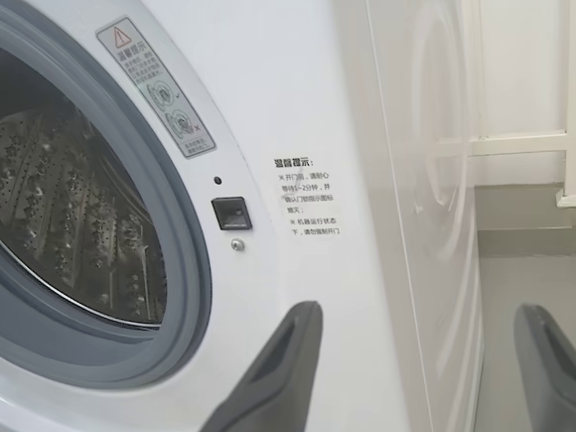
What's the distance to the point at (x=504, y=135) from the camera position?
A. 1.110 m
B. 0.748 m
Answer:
A. 1.110 m
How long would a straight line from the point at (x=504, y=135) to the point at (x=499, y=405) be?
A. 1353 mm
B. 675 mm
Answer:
B. 675 mm
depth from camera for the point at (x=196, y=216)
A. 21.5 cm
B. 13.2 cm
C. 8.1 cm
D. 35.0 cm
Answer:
D. 35.0 cm
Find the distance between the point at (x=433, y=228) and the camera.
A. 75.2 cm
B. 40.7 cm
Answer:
B. 40.7 cm
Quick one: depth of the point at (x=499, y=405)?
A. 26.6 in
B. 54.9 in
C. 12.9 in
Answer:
A. 26.6 in
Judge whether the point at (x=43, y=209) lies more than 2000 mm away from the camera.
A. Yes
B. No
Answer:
B. No
